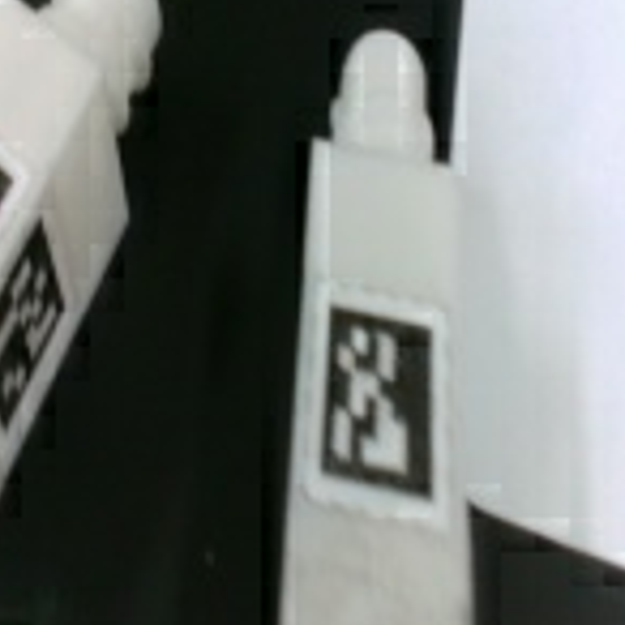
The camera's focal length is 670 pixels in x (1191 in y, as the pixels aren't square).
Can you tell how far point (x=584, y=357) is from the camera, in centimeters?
Roughly 16.2 cm from the viewpoint.
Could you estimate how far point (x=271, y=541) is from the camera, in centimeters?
14.4 cm, roughly.
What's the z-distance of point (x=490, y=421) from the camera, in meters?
0.156 m.
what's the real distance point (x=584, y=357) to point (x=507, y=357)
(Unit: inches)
I get 0.7 in.
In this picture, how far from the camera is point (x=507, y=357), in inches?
Maybe 6.3 in.
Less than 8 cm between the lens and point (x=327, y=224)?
no
